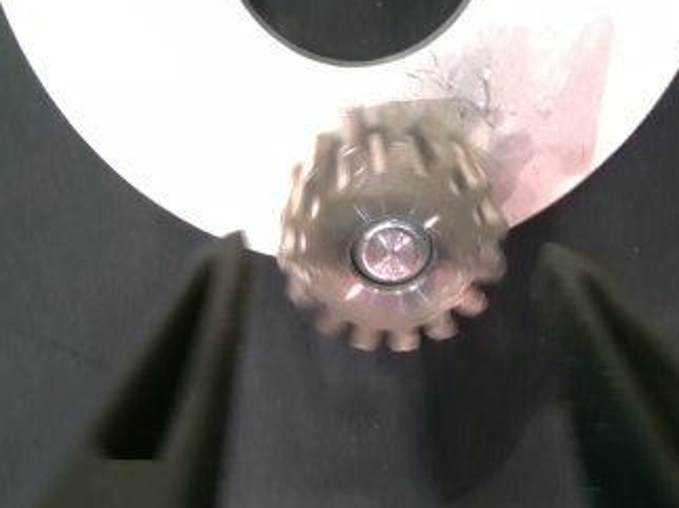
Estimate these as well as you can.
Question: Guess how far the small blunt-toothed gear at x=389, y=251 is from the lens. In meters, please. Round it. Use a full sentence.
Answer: The small blunt-toothed gear at x=389, y=251 is at a depth of 0.12 meters.

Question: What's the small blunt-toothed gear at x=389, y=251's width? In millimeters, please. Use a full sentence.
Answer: The small blunt-toothed gear at x=389, y=251 measures 40 millimeters across.

